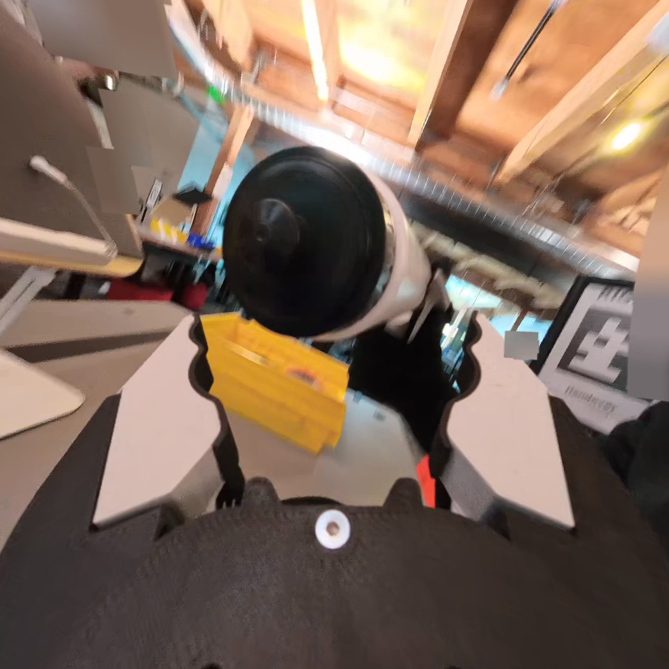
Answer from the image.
[request] Tell me how far it is between the point at (235, 28) and the point at (662, 111). Use centimeters. Number only.
[reply] 440
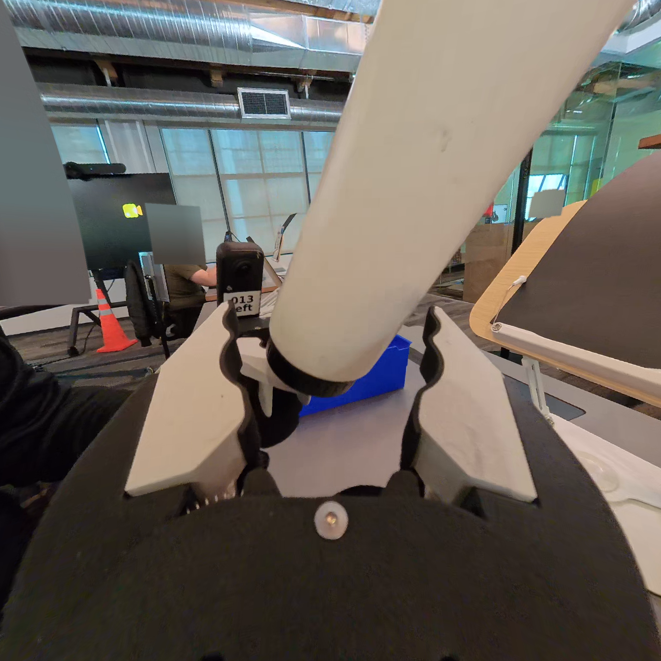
[request] Tell me how far it is between the point at (449, 422) and the point at (511, 172). Use centimeters. Number only.
[reply] 9
